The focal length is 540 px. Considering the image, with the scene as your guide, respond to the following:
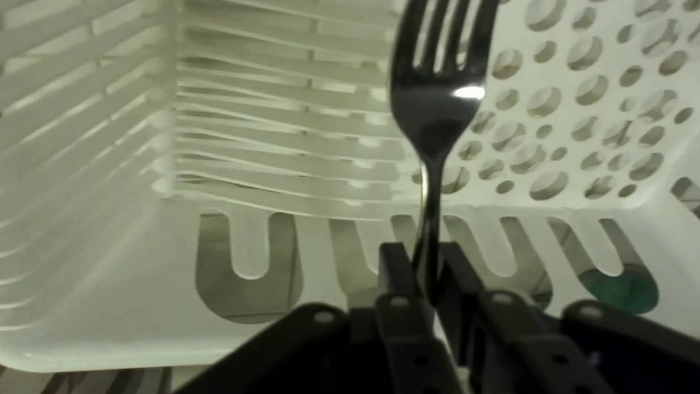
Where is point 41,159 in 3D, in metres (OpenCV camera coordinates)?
(-0.119, -0.014, 0.204)

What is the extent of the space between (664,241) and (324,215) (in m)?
0.250

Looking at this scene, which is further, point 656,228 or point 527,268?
point 656,228

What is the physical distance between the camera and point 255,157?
316 mm

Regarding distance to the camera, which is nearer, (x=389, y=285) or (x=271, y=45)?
(x=389, y=285)

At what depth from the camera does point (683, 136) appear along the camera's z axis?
14.90 inches

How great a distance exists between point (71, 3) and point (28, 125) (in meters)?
0.050

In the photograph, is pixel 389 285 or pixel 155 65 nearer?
pixel 389 285

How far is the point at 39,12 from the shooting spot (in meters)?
0.190

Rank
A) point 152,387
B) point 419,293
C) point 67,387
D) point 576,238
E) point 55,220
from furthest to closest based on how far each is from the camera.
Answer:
point 576,238 → point 152,387 → point 67,387 → point 55,220 → point 419,293

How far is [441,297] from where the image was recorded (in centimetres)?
16.0

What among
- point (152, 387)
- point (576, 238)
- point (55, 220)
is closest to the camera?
point (55, 220)

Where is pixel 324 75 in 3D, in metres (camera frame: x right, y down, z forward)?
(-0.014, -0.066, 0.296)

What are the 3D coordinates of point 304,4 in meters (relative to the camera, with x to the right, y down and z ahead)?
(-0.023, -0.097, 0.274)

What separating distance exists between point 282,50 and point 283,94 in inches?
0.94

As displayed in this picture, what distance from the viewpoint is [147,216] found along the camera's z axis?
0.305m

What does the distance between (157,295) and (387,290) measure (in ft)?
0.590

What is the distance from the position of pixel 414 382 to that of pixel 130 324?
20.9 cm

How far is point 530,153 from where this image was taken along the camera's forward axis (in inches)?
14.34

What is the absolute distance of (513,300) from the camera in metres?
0.129

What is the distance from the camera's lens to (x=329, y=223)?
34.2 cm

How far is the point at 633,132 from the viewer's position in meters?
0.368

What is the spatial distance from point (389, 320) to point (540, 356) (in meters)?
0.033
